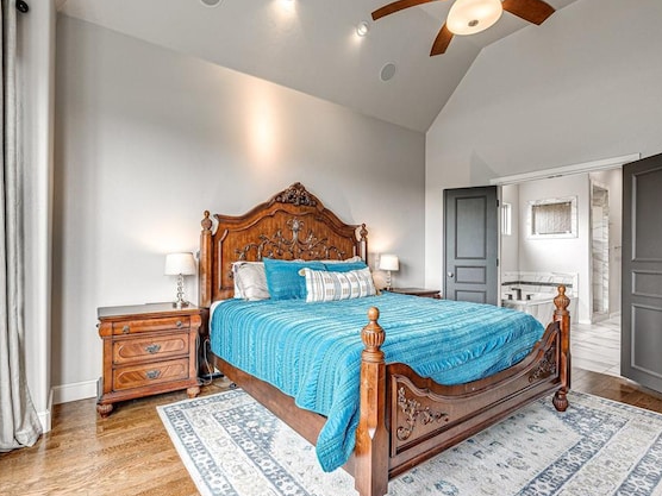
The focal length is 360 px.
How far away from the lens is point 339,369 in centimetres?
170

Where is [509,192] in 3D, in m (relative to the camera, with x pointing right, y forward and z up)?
(3.78, 7.81, 1.18)

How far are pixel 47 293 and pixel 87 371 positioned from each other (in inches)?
38.8

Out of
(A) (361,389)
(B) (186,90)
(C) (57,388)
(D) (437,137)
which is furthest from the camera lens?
(D) (437,137)

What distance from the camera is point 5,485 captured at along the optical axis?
1.79m

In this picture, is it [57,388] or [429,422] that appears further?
[57,388]

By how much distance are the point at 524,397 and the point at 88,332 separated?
3515 mm

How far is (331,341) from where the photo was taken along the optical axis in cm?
187

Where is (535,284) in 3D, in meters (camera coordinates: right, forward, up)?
(4.25, 7.63, -0.78)

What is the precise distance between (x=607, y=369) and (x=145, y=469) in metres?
4.63

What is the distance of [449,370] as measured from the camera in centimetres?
202

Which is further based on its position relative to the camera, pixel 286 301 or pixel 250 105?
pixel 250 105

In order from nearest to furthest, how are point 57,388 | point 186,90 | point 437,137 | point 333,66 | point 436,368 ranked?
point 436,368 → point 57,388 → point 186,90 → point 333,66 → point 437,137

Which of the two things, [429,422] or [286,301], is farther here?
[286,301]

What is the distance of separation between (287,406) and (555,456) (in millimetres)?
1676

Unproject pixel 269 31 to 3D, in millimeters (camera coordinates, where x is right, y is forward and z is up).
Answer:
(-636, 3667, 2212)

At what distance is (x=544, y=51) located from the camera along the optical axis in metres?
4.50

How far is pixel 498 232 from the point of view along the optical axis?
4.96 meters

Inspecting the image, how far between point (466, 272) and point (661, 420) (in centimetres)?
268

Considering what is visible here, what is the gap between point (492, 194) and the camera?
16.2ft

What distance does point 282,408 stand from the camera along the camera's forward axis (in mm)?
2183

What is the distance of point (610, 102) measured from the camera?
398cm

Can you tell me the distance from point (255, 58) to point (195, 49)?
0.61m
